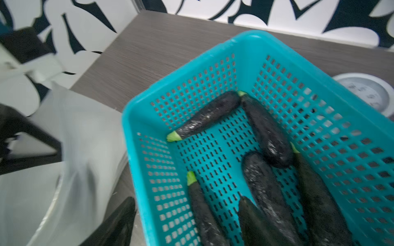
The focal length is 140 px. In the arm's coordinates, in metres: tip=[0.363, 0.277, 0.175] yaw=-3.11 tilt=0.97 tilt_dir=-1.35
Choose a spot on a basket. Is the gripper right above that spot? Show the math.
Basket: at (133, 170)
Spot straight below the gripper: (215, 202)
Gap right in the picture ≈ -0.092 m
Gap up in the picture ≈ 0.033 m
Picture right, in the arm's axes = (cos(yaw), sin(yaw)) = (cos(-3.11), sin(-3.11)) = (-1.000, -0.032)
Picture up, in the arm's axes = (-sin(yaw), cos(yaw)) = (0.032, -1.000)
Move = gap right × picture right + gap up × picture up = -0.092 × (-1.000, -0.032) + 0.033 × (0.032, -1.000) = (0.093, -0.030) m
Target = tip + move = (0.363, 0.277) + (0.093, -0.030) = (0.456, 0.247) m
Distance to move = √(0.093² + (-0.030)²) = 0.098 m
Lined up (within 0.02 m)? 0.098 ≥ 0.02, so no
